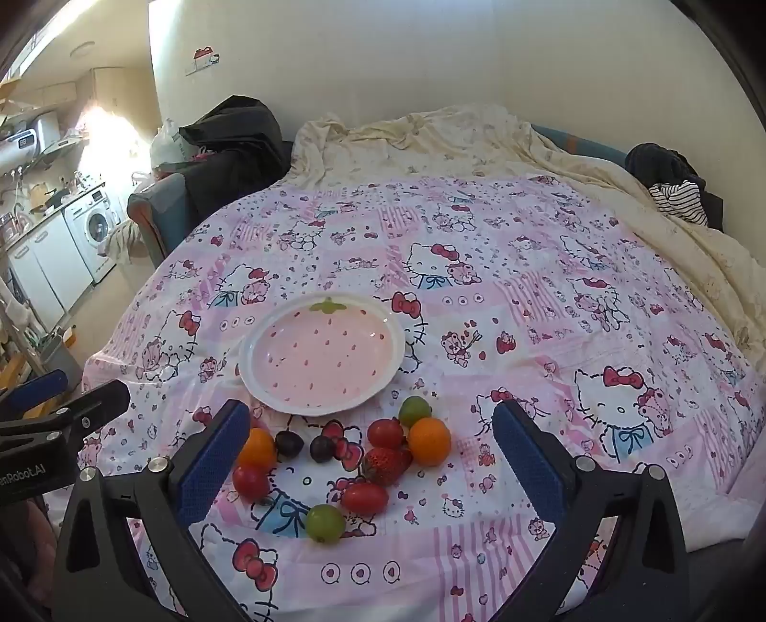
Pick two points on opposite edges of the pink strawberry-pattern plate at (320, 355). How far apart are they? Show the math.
Real size: about 19.8 cm
Edge pixels: (240, 372), (403, 335)
Size in pixels = sqrt((403 - 240)^2 + (372 - 335)^2) = 167 px
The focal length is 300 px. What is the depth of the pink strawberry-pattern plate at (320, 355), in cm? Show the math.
Depth = focal length * real size / size in pixels = 300 * 19.8 / 167 = 35.6 cm
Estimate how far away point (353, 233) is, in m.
0.588
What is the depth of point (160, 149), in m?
0.851
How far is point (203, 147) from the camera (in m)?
0.971
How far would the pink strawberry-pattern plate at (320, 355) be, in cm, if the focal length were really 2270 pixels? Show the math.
Depth = focal length * real size / size in pixels = 2270 * 19.8 / 167 = 269.1 cm
